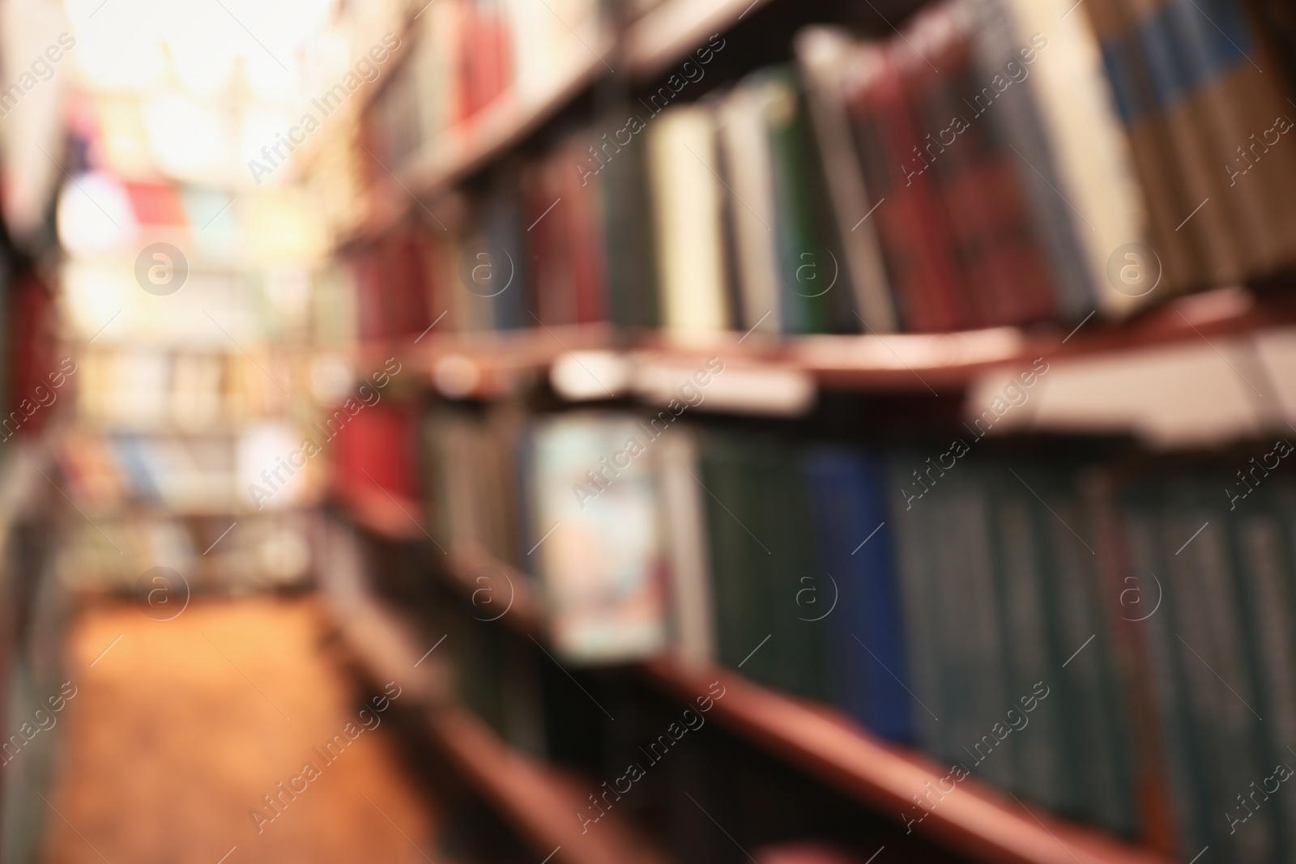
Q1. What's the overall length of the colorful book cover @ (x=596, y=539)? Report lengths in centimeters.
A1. 23.2cm.

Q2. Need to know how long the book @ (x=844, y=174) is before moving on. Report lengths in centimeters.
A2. 22.4cm.

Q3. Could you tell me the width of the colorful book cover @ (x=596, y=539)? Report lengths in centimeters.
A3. 12.6cm.

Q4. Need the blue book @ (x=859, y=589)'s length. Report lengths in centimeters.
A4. 21.0cm.

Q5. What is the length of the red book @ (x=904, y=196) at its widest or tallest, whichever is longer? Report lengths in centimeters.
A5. 19.8cm.

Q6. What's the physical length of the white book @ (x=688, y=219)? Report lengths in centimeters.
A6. 19.3cm.

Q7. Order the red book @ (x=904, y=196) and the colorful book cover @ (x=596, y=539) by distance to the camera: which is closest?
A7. The red book.

